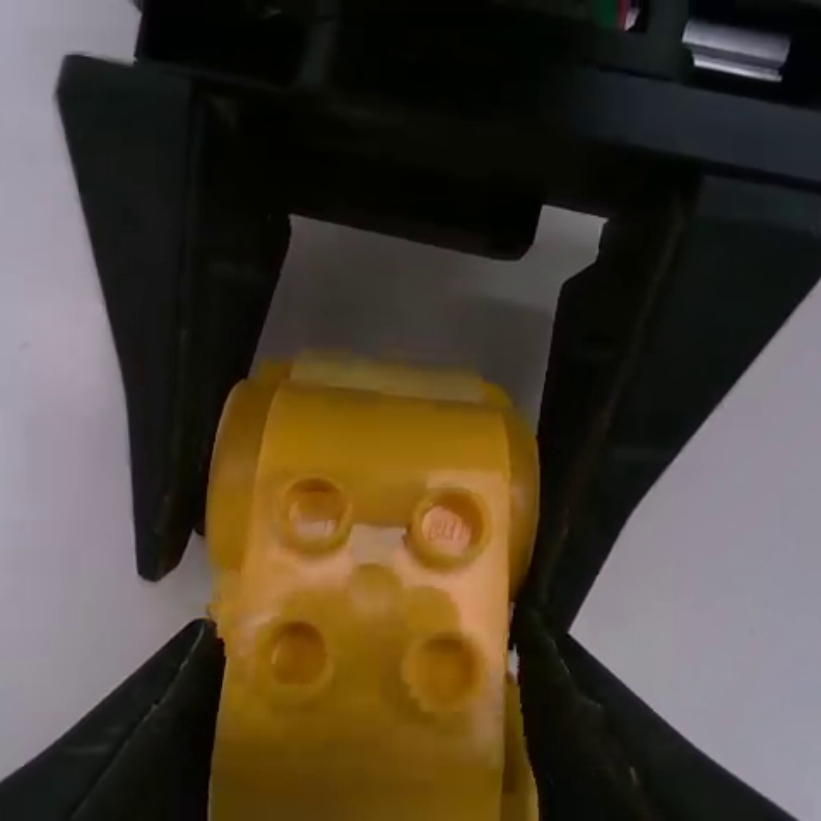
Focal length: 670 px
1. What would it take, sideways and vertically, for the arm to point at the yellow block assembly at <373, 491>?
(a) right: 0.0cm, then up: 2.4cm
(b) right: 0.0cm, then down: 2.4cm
(a)
